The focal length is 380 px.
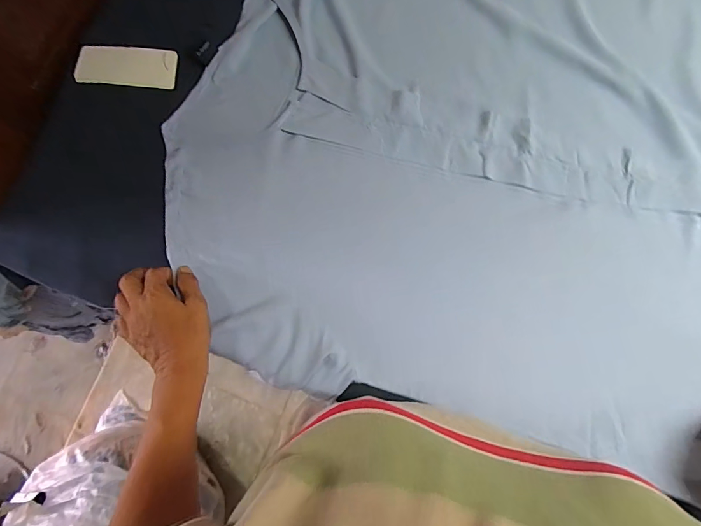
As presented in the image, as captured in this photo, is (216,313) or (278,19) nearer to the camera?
(216,313)

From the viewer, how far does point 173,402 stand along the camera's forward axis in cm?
33.7

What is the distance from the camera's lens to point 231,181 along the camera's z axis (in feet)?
1.422

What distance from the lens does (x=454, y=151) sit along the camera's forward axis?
436mm

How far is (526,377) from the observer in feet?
1.354

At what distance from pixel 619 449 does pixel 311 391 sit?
12.36 inches

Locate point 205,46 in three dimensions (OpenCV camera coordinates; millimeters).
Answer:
(-172, -259, 453)

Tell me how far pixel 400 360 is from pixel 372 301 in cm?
7.1

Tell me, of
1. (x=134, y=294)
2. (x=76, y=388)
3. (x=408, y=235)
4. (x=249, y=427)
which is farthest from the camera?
(x=76, y=388)

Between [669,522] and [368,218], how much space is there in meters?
0.335

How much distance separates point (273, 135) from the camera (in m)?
0.443

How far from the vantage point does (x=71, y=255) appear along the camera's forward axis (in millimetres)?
416

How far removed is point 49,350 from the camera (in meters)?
1.269

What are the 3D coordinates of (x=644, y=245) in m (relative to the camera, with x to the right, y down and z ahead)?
(0.324, -0.019, 0.419)

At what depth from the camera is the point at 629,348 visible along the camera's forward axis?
1.334ft

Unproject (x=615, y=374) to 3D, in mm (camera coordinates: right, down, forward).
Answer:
(280, 117, 403)

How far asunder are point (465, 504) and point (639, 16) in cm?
56.2

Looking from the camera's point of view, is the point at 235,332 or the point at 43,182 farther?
the point at 43,182

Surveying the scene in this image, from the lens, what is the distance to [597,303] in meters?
0.419

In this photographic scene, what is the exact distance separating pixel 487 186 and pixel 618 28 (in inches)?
9.67

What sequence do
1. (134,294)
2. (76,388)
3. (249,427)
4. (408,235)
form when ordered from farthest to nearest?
(76,388)
(249,427)
(408,235)
(134,294)

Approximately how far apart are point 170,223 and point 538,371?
0.440 m

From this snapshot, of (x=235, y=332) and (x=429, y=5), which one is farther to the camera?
(x=429, y=5)
